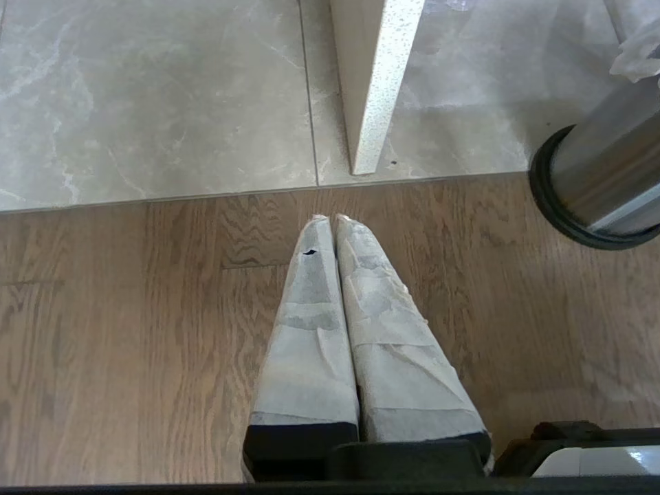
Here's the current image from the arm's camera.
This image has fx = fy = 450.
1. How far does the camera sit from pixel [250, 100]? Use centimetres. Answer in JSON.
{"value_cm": 83.4}
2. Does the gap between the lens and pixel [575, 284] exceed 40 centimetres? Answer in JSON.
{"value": true}
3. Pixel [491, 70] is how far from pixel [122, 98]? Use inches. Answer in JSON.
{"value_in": 27.7}
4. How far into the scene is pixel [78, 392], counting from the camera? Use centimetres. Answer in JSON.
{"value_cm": 63.8}
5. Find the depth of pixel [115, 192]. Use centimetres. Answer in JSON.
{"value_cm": 75.2}
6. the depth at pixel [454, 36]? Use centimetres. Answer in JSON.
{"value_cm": 90.4}
